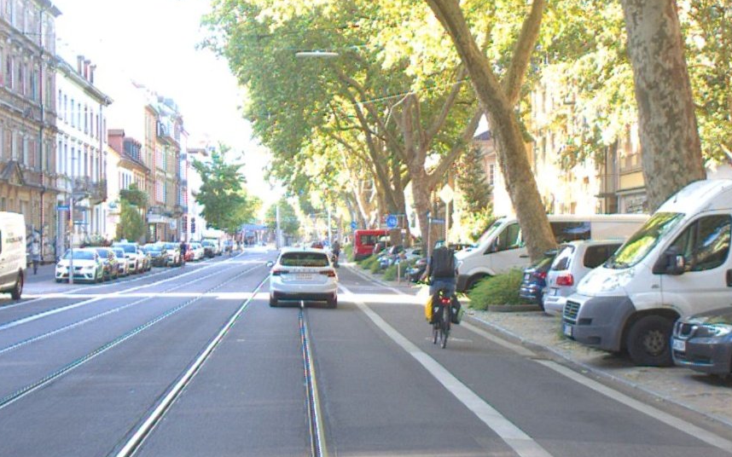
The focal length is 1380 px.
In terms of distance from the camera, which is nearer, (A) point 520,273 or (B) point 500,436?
(B) point 500,436

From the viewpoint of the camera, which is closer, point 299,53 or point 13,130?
point 299,53

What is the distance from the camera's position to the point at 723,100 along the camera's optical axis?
51.2m

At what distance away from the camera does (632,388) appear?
16225mm

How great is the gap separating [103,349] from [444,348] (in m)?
5.24

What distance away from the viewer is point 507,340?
2404 centimetres

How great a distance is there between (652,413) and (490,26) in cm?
2594

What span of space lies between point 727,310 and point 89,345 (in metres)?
9.94

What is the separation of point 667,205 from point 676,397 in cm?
506

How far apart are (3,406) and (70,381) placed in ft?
7.06

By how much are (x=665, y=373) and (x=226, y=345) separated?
6.98 m

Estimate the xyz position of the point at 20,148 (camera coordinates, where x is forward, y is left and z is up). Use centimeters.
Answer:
(7438, 1880, 412)

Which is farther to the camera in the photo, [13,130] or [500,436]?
[13,130]

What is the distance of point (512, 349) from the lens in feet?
71.3

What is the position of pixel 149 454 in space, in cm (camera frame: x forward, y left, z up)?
(1030, 163, -162)

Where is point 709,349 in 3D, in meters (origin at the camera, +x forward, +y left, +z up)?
(16.03, -3.97, -1.33)

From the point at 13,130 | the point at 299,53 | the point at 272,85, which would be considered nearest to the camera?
the point at 299,53

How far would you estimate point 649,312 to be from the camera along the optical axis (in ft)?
61.5

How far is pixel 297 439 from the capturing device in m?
10.8

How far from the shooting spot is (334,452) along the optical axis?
10.3 m

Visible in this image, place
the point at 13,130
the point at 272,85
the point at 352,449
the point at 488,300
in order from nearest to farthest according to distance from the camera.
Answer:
the point at 352,449 → the point at 488,300 → the point at 272,85 → the point at 13,130

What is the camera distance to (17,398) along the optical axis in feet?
45.9

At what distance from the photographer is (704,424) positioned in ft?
42.2
